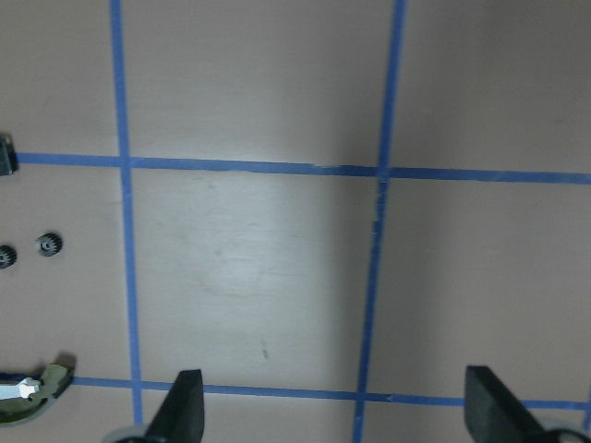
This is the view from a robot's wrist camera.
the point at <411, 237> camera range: 0.41 m
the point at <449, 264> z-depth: 0.41 m
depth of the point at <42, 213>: 0.41 m
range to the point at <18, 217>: 0.42 m
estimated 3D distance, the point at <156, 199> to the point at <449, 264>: 0.29 m
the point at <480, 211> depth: 0.40 m
